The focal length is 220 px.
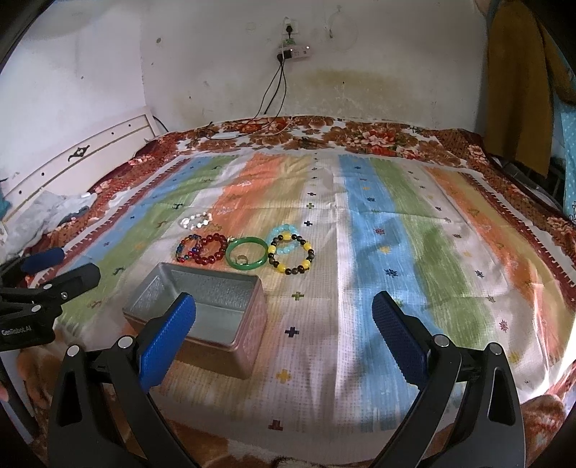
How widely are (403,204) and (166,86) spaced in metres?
1.437

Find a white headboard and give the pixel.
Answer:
(72, 158)

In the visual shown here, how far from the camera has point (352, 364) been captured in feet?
0.668

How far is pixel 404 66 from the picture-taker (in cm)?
76.4

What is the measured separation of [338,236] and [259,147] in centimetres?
66.2

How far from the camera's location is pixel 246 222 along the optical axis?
1.441 ft

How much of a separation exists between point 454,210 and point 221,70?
1.258 m

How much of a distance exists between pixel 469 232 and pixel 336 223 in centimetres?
32.5

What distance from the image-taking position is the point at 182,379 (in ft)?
0.608

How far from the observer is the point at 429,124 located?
36.42 inches

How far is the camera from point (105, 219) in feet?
1.658

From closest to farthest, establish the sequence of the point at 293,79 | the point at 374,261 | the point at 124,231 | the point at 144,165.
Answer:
the point at 374,261, the point at 124,231, the point at 144,165, the point at 293,79

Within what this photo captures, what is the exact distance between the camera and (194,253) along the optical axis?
36.6 centimetres

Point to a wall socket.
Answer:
(291, 50)

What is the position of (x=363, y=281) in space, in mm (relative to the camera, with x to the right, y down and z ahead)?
(108, 65, 300)

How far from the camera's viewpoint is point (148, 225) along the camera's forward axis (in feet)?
1.491

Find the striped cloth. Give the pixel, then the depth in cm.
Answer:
[396, 252], 35.1 cm

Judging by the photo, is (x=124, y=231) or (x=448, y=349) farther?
(x=124, y=231)

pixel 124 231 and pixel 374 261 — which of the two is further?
pixel 124 231

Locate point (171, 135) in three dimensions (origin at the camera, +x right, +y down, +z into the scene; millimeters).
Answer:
(-676, -587, 1070)
